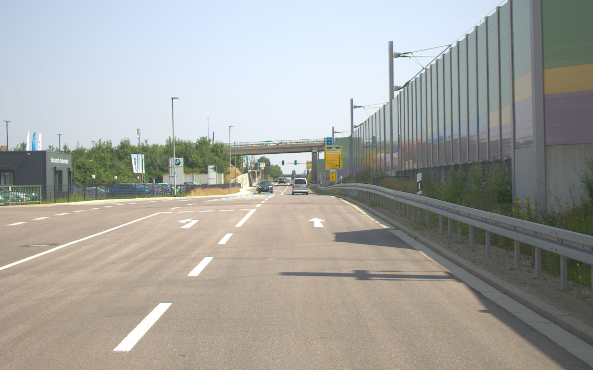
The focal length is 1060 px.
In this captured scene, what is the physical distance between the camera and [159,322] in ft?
34.5

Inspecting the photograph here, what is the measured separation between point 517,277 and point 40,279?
6.80 meters

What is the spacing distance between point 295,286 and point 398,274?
2.25 m

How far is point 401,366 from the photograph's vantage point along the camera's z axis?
325 inches

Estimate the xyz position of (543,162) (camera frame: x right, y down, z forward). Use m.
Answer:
(5.04, -0.38, 21.42)

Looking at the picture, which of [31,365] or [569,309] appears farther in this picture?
[569,309]

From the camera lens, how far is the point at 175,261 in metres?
17.3

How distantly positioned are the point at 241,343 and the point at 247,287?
170 inches

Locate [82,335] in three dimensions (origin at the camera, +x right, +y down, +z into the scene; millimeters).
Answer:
(-1945, 1409, 9732)

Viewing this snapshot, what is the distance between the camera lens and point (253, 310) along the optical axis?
11.3 metres

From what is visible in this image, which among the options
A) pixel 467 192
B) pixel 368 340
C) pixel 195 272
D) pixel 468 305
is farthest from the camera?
pixel 467 192

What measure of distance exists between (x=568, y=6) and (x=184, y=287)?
10.9m

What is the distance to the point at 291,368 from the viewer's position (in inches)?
326

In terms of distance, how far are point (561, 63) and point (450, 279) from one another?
7.61 meters

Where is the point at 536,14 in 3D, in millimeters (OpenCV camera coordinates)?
(4988, -3412, 21791)

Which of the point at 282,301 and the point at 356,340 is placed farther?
the point at 282,301

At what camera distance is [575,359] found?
8649 mm

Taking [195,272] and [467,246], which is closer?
[195,272]

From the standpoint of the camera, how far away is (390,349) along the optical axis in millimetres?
9146

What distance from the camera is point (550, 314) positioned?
11.2m

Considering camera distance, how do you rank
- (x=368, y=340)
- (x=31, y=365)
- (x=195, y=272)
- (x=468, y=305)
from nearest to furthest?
(x=31, y=365)
(x=368, y=340)
(x=468, y=305)
(x=195, y=272)

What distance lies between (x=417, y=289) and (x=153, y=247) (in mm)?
8276

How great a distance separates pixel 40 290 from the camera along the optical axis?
13.7 metres
